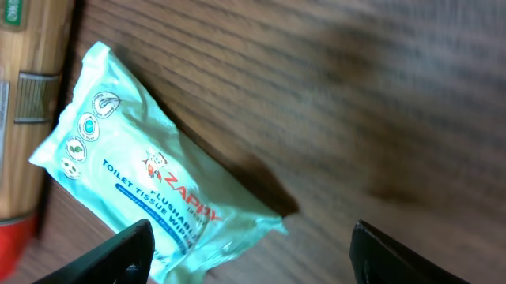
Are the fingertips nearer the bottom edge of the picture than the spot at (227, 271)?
nope
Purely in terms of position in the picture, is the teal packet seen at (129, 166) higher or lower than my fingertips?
higher
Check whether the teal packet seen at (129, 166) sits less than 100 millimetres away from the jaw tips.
yep
